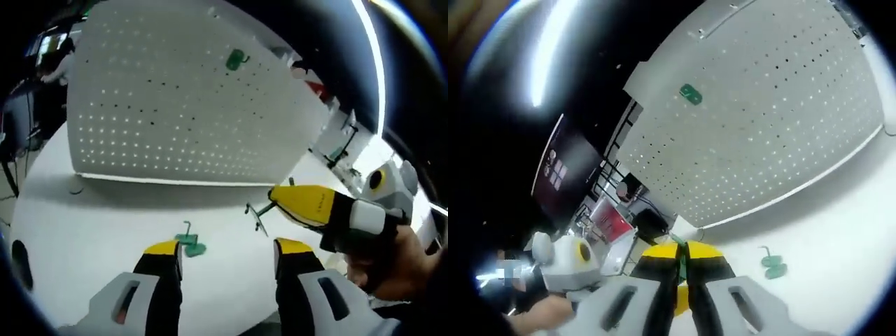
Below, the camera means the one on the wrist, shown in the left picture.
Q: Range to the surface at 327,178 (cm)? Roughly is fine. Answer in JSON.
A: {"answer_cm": 121}
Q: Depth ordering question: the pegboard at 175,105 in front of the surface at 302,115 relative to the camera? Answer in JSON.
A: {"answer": true}
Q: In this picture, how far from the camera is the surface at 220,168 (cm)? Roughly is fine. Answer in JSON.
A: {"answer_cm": 40}
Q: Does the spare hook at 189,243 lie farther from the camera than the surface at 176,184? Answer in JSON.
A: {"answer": false}
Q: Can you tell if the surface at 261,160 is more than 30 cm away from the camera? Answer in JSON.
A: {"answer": true}
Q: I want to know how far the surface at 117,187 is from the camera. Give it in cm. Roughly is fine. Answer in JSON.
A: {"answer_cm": 27}
